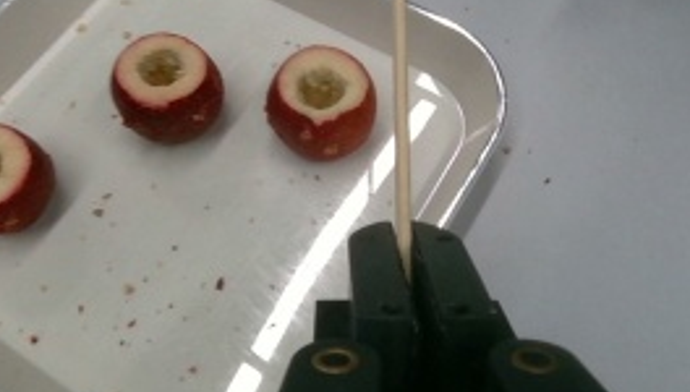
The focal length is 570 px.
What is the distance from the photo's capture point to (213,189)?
16.6cm

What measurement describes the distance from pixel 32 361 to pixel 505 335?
128 millimetres

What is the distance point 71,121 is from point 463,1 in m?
0.135

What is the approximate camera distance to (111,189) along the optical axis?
0.547 feet

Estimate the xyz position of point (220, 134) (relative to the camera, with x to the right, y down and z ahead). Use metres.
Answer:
(-0.038, -0.018, 0.174)

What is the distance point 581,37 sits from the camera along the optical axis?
0.629ft

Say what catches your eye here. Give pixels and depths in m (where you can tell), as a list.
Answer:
- shallow silver tray (469, 56): 0.170 m
- thin wooden skewer (401, 82)

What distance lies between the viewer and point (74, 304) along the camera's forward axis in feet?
0.498

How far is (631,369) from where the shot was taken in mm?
145

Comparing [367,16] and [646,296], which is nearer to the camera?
[646,296]

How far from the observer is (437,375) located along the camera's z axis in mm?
74

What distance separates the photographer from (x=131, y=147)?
0.566 ft

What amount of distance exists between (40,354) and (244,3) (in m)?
0.127

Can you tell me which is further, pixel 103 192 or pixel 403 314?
pixel 103 192

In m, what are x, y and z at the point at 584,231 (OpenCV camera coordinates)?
(0.068, 0.010, 0.162)

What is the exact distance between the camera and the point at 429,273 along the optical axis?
0.085 metres

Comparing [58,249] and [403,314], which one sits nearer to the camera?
[403,314]

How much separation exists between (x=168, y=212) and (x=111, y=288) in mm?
26
